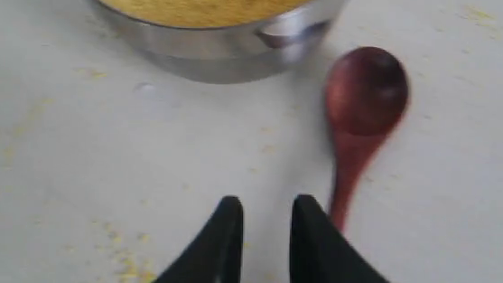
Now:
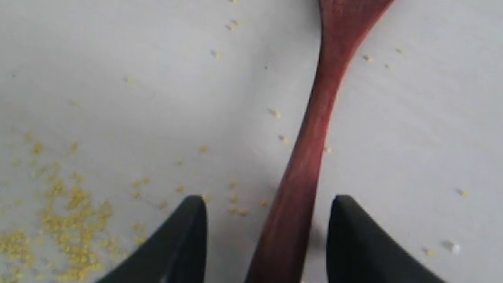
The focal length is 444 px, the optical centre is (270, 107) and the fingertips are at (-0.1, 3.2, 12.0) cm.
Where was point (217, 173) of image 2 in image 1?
[255, 265]
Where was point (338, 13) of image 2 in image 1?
[346, 144]
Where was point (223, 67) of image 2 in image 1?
[260, 180]
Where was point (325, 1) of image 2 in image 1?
[336, 135]
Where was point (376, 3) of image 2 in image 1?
[374, 139]
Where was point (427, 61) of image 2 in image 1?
[417, 186]
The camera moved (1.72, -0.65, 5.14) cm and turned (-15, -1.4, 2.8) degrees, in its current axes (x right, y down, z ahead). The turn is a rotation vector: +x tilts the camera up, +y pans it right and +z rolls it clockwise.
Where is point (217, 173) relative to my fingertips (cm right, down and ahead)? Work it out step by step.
Match in image 1: (255, 265)
Lens distortion: small
Without the rotation = (255, 265) rotated by (15, 1.4, -2.8) degrees = (271, 143)
Parallax in x = 271 - 217 = 54 px
Pixels from centre = 271 - 270 = 1 px
Depth = (focal length · move right - pixels from centre · move ahead) / parallax = (444 · 1.72 - 1 · 5.14) / 54 = (763.68 - 5.14) / 54 = 758.54 / 54 = 14.0 cm
Right of the camera = (x - centre x) · depth / focal length = (217 - 270) · 14.0 / 444 = -1.7 cm
Down from the camera = (y - centre y) · depth / focal length = (173 - 107) · 14.0 / 444 = 2.1 cm
Offset = (right, down, depth) - fingertips = (-1.7, 2.1, 14.0) - (-0.1, 3.2, 12.0) = (-1.6, -1.1, 2.0) cm
Would closing now pinch that exact spot? no
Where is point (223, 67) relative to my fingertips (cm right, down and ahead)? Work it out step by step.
Match in image 1: (260, 180)
Lens distortion: small
Without the rotation = (260, 180) rotated by (15, 1.4, -2.8) degrees = (272, 63)
Parallax in x = 272 - 223 = 49 px
Pixels from centre = 272 - 270 = 2 px
Depth = (focal length · move right - pixels from centre · move ahead) / parallax = (444 · 1.72 - 2 · 5.14) / 49 = (763.68 - 10.28) / 49 = 753.4 / 49 = 15.4 cm
Right of the camera = (x - centre x) · depth / focal length = (223 - 270) · 15.4 / 444 = -1.6 cm
Down from the camera = (y - centre y) · depth / focal length = (67 - 107) · 15.4 / 444 = -1.4 cm
Offset = (right, down, depth) - fingertips = (-1.6, -1.4, 15.4) - (-0.1, 3.2, 12.0) = (-1.5, -4.6, 3.4) cm
Would closing now pinch that exact spot? no
